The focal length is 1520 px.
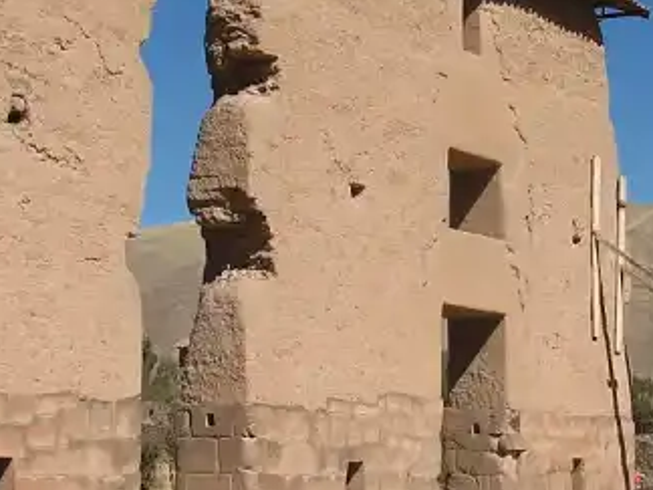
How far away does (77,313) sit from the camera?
1356 cm

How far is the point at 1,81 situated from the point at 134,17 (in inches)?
74.3

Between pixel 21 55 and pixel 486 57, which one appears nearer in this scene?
pixel 21 55

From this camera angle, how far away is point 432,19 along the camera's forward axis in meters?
18.7

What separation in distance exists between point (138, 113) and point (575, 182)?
28.7 feet

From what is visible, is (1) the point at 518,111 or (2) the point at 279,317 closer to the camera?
(2) the point at 279,317

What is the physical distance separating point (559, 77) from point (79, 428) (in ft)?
33.6

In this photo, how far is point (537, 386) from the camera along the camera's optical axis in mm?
20000

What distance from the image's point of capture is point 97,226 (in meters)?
13.9

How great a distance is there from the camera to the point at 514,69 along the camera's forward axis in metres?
20.3

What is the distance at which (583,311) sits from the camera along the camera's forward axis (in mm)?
21075

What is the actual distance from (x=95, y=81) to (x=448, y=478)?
786 centimetres

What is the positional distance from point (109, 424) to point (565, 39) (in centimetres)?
1041

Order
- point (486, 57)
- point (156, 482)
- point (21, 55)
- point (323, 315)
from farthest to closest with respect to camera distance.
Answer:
point (156, 482)
point (486, 57)
point (323, 315)
point (21, 55)

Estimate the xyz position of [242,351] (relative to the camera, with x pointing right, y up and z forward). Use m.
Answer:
(-0.82, -1.05, 15.03)

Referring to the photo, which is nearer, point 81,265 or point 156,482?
point 81,265

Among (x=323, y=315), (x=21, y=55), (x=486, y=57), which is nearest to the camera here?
(x=21, y=55)

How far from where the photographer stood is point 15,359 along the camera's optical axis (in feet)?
42.6

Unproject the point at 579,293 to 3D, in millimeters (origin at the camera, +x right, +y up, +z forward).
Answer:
(3537, -677, 21043)

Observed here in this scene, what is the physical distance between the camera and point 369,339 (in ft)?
55.4

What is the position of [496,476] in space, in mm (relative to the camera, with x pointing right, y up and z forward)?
(2135, -2902, 18949)

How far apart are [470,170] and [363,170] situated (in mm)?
3230

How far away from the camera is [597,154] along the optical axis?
2183cm
